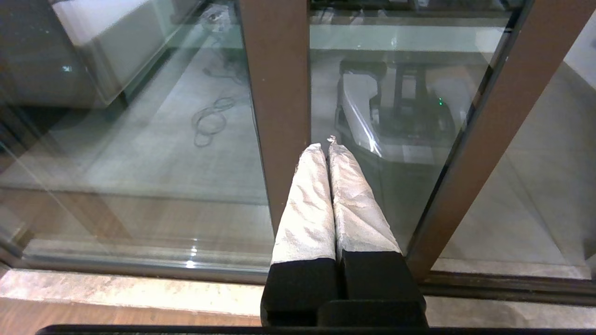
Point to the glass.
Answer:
(396, 153)

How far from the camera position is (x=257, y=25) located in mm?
301
